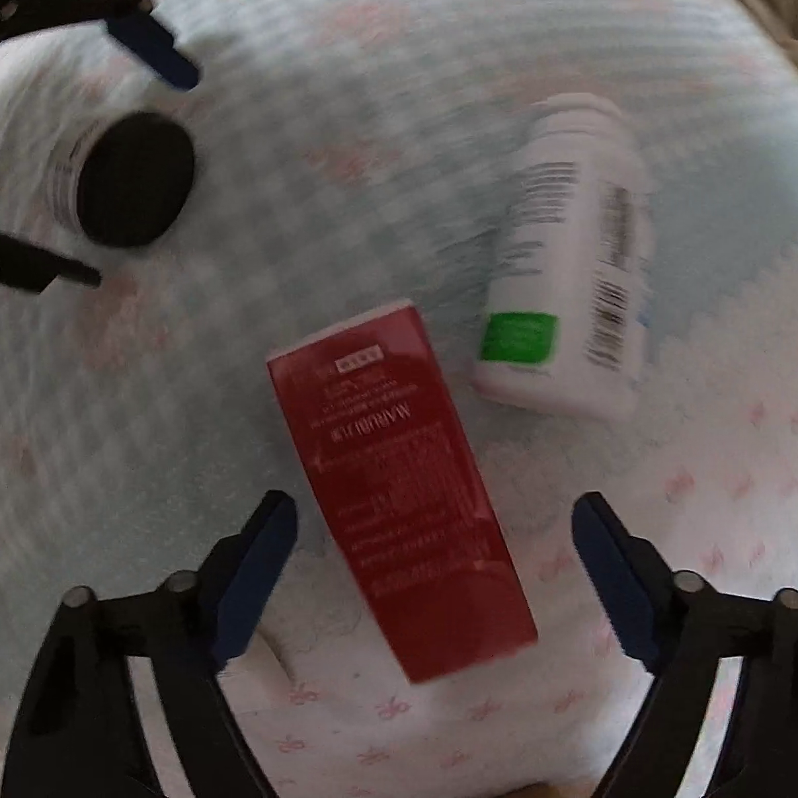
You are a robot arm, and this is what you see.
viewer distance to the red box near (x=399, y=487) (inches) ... 3.9
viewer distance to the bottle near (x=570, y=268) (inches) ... 3.9
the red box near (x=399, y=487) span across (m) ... 0.041
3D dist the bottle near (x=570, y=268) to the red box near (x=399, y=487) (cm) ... 7.1
